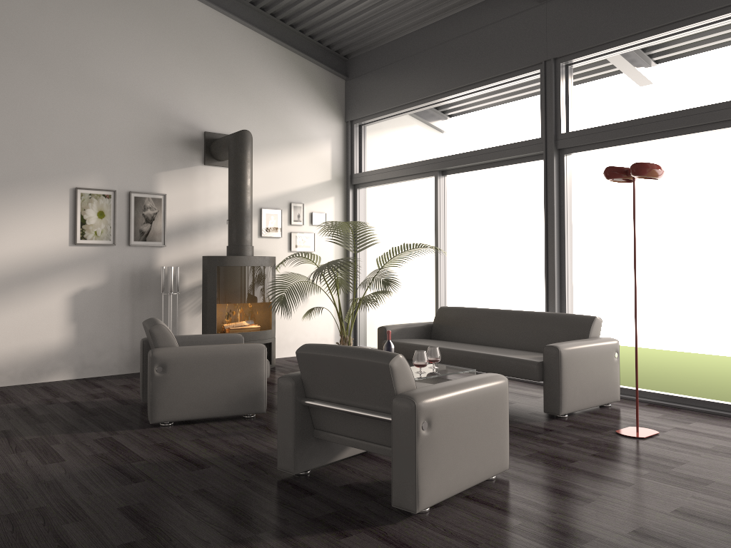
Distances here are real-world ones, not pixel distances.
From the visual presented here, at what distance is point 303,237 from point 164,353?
3.78 metres

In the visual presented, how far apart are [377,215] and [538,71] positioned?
3.31m

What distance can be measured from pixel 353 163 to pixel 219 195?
1938 millimetres

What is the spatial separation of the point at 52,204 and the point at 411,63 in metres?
4.22

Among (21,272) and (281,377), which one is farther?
(21,272)

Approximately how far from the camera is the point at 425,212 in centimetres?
939

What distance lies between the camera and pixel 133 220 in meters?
6.71

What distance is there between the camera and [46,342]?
6.18m

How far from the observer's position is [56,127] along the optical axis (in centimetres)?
629

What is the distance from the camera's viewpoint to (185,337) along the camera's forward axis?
5.26 meters

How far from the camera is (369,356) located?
9.76ft

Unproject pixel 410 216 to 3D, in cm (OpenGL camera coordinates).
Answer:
(66, 48, -921)

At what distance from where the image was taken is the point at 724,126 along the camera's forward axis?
4.81 metres

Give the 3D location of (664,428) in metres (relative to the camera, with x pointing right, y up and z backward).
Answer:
(2.06, -1.23, -4.35)

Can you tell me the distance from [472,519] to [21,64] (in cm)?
586

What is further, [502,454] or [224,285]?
[224,285]

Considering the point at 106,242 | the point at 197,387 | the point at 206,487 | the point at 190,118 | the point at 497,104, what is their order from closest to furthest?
the point at 206,487, the point at 197,387, the point at 106,242, the point at 190,118, the point at 497,104

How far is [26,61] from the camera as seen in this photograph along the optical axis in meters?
6.13

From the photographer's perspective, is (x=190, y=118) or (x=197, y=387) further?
(x=190, y=118)

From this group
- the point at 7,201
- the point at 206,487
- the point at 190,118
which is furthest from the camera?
the point at 190,118

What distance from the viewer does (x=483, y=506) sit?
2.93 meters

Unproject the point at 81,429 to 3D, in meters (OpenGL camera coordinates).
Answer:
(-1.96, -1.24, -4.36)

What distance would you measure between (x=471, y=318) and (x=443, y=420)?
3280 mm
